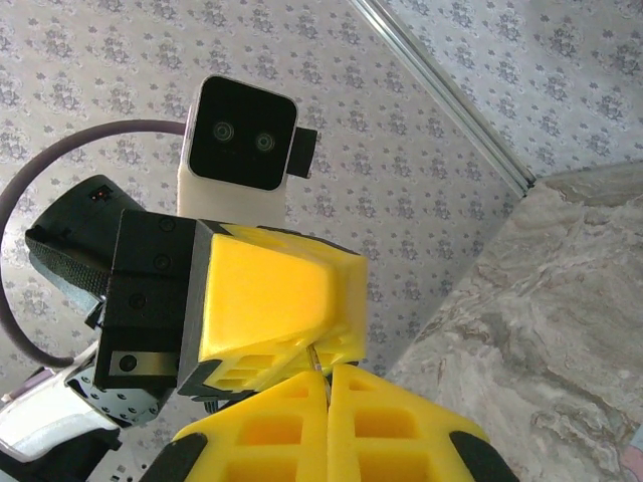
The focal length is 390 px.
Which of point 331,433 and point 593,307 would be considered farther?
point 593,307

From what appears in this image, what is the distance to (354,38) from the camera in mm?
784

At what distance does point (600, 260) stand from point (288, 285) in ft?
1.970

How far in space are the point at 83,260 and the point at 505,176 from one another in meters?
0.873

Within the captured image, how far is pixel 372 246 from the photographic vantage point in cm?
80.4

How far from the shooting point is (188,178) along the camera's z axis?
16.5 cm

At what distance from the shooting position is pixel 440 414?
0.225ft

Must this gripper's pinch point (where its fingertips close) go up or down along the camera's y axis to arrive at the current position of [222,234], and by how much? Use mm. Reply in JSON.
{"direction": "up", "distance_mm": 37}

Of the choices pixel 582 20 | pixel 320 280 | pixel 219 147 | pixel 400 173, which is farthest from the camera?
pixel 400 173

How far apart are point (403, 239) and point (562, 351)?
1.268ft

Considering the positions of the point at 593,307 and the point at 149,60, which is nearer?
the point at 593,307

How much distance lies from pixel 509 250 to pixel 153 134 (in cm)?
67.9

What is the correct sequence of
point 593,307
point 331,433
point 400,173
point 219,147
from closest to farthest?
point 331,433, point 219,147, point 593,307, point 400,173

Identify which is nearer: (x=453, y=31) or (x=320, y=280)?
(x=320, y=280)

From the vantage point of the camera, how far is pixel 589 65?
1.909ft

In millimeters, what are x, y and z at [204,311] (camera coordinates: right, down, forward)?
(-31, 19, 103)

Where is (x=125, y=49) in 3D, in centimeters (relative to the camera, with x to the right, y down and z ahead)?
(-34.5, -33.4, 67.7)

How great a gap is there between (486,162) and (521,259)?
0.285 meters

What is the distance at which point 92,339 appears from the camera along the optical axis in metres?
0.678

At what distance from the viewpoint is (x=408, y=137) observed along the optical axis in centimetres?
82.0

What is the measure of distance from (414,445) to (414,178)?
0.803m

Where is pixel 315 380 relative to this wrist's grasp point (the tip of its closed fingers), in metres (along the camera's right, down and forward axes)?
(-0.003, -0.006, -0.010)

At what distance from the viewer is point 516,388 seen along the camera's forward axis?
1.642ft

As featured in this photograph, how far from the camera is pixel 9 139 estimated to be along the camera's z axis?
0.635m

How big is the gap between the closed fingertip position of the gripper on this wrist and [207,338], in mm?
33

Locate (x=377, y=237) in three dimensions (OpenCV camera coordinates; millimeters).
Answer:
(112, -8, 807)

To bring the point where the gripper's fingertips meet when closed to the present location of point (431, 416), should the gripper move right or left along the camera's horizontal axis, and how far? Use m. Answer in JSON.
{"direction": "right", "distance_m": 0.018}
